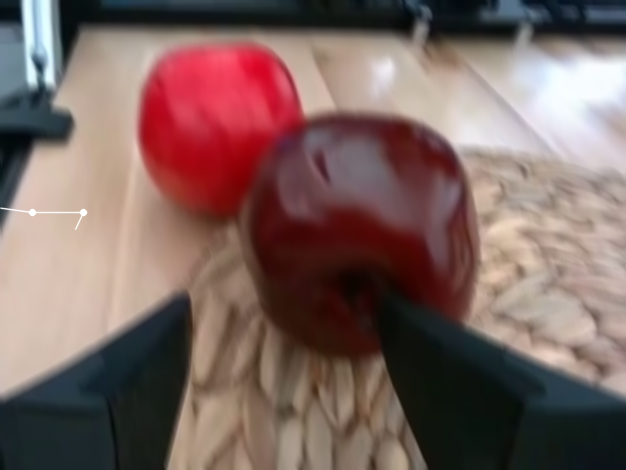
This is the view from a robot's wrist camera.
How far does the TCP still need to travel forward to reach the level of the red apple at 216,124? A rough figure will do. 8 centimetres
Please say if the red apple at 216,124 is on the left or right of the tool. left
